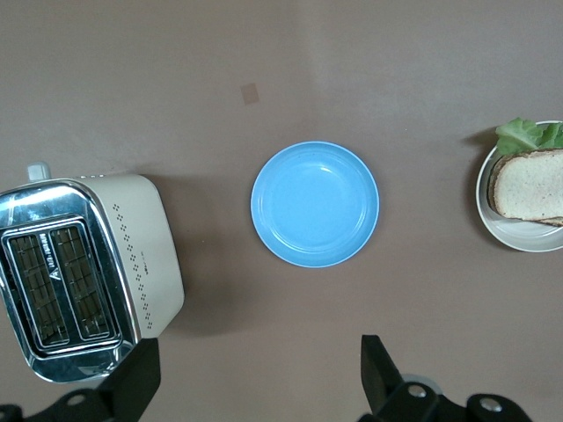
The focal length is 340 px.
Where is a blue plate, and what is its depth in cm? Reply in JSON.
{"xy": [315, 197], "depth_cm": 54.4}
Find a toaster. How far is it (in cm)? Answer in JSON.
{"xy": [91, 279], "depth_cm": 42.5}
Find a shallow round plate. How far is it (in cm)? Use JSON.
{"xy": [526, 236], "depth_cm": 53.5}
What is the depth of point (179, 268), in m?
0.583
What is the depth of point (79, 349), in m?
0.414
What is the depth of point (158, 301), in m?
0.471
